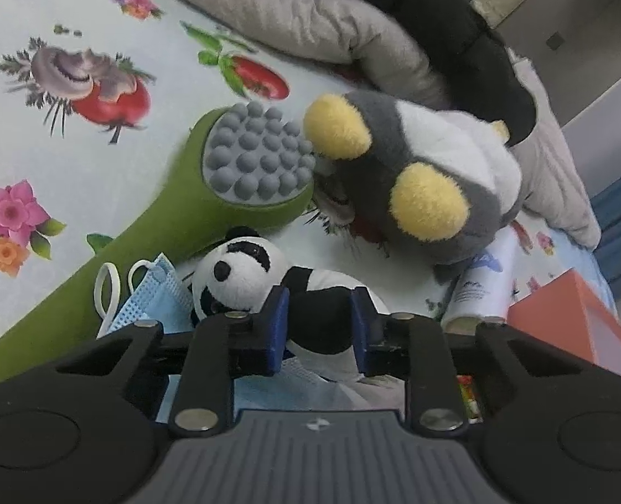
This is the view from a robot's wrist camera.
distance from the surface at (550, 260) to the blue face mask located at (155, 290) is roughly 70 centimetres
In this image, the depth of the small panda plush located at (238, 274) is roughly 20 centimetres.
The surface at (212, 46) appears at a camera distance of 36 centimetres.
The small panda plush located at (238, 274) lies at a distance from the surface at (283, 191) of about 10 centimetres.
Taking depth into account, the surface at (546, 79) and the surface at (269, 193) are 215 centimetres apart.
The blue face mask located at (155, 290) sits 20 centimetres from the camera.
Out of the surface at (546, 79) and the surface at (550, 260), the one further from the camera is the surface at (546, 79).
